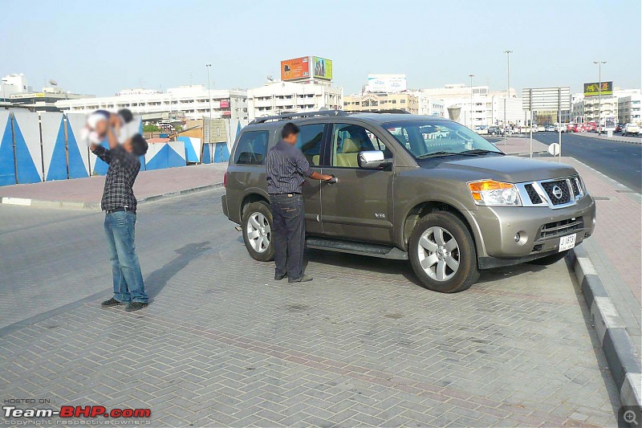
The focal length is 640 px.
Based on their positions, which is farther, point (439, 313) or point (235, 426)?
point (439, 313)

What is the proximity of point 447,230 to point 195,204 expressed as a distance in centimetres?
1174

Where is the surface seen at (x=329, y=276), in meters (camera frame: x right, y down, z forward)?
(0.11, 0.79, 8.09)

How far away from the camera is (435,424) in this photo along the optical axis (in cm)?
386

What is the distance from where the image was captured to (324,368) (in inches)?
191

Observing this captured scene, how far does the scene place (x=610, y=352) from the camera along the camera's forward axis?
15.7 feet

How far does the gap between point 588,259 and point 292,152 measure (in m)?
3.74

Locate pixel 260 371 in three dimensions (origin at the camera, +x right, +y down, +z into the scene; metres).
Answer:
(-0.46, 1.19, 4.84)

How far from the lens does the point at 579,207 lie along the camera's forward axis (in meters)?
7.04

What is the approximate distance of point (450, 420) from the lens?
3.91 meters

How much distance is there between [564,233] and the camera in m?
6.82

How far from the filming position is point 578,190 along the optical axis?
289 inches

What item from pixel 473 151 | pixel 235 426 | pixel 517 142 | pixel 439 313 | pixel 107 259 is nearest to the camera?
pixel 235 426

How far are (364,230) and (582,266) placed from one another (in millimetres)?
2491

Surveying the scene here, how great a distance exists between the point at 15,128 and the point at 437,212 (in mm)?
19282

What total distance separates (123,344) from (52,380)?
0.90 m

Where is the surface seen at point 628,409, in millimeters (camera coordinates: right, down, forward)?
(1846, 1169, 3848)

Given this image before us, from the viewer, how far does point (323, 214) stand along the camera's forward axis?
319 inches

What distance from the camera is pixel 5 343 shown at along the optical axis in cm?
584

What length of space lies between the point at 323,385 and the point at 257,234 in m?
4.78

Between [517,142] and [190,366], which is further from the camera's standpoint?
[517,142]

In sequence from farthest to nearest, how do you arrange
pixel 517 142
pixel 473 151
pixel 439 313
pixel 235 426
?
pixel 517 142
pixel 473 151
pixel 439 313
pixel 235 426

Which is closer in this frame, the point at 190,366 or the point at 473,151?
the point at 190,366
